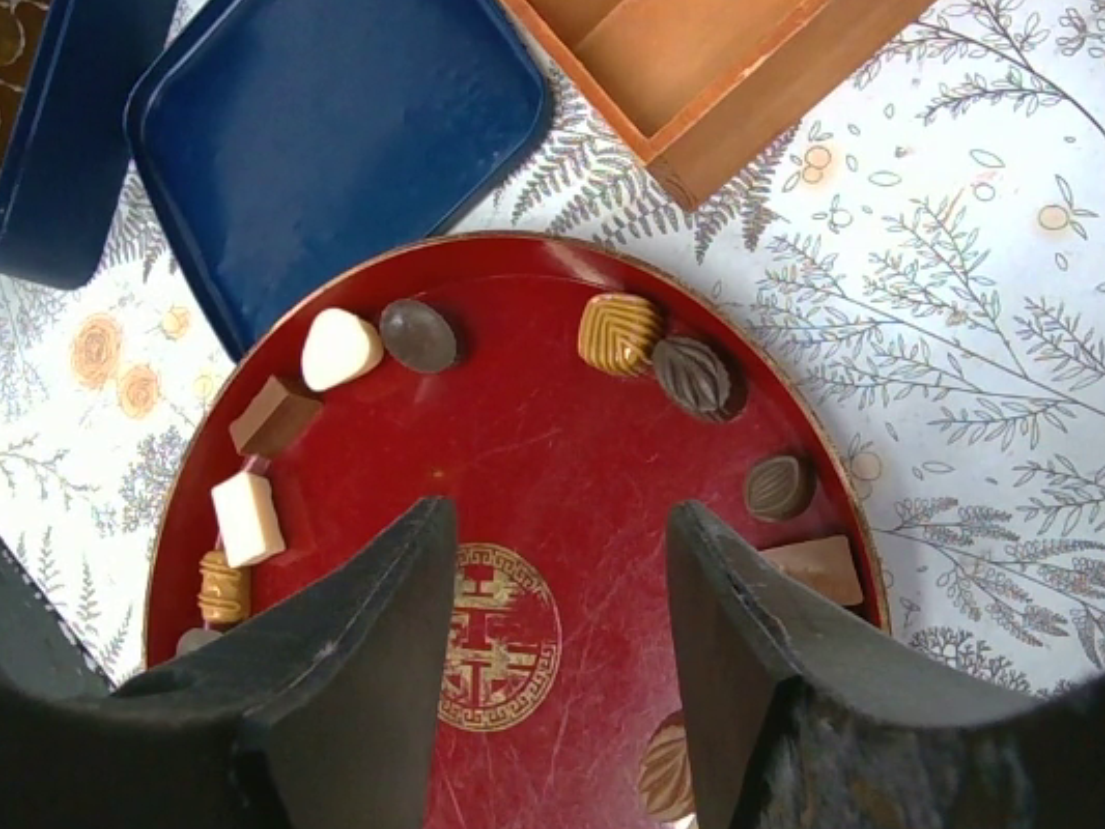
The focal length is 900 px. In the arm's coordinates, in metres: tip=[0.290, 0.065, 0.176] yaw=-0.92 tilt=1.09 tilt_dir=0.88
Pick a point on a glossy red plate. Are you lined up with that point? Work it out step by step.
Glossy red plate: pixel (564, 452)
Where the gripper would land if lowered vertically: (770, 542)
Offset right in the image ≈ -0.074 m
Offset up in the image ≈ 0.035 m
Image right, in the arm's axes = (cos(yaw), sin(yaw)) = (cos(-0.92), sin(-0.92)) = (0.606, -0.796)
Image up, in the arm's axes = (-sin(yaw), cos(yaw)) = (0.796, 0.606)
Move = offset right × image right + offset up × image up = -0.074 × (0.606, -0.796) + 0.035 × (0.796, 0.606) = (-0.017, 0.080) m
Goal = tip + move = (0.290, 0.065) + (-0.017, 0.080) = (0.273, 0.145) m
Distance to move = √((-0.017)² + 0.080²) = 0.082 m
Lined up (within 0.02 m)? 0.082 ≥ 0.02, so no
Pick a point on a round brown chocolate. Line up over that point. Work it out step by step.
Round brown chocolate: pixel (693, 374)
Where the gripper would land if lowered vertically: (770, 542)
Offset right in the image ≈ -0.020 m
Offset up in the image ≈ 0.057 m
Image right, in the arm's axes = (cos(yaw), sin(yaw)) = (cos(-0.92), sin(-0.92)) = (0.606, -0.796)
Image up, in the arm's axes = (-sin(yaw), cos(yaw)) = (0.796, 0.606)
Move = offset right × image right + offset up × image up = -0.020 × (0.606, -0.796) + 0.057 × (0.796, 0.606) = (0.033, 0.050) m
Goal = tip + move = (0.290, 0.065) + (0.033, 0.050) = (0.323, 0.115) m
Distance to move = √(0.033² + 0.050²) = 0.060 m
Lined up to begin with (within 0.02 m)? 0.060 ≥ 0.02, so no
